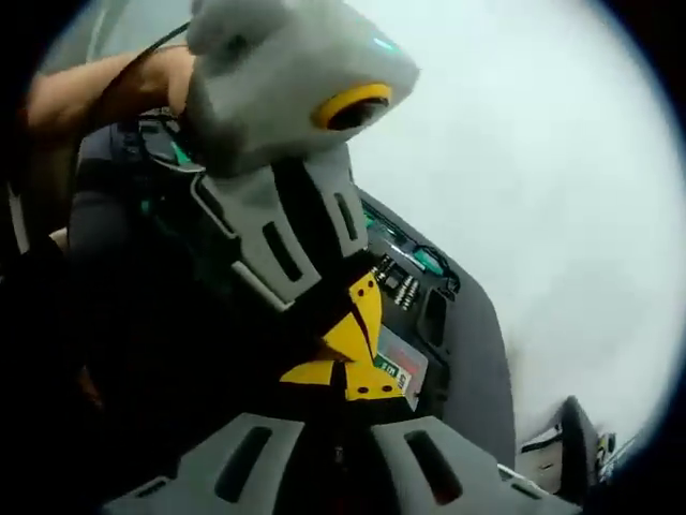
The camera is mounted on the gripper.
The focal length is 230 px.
Looking through the camera, the point at (460,277) is about 18.5 in away.
The direct distance between the point at (331,204) and the point at (460,277) works out to 17.9 in.
The distance between the lens and the point at (374,235) is 12.4 in.
The point at (315,365) and the point at (416,116) sit about 26.9 in from each other.
Between the point at (331,204) and the point at (263,148), the one that lies farther from the camera is the point at (331,204).
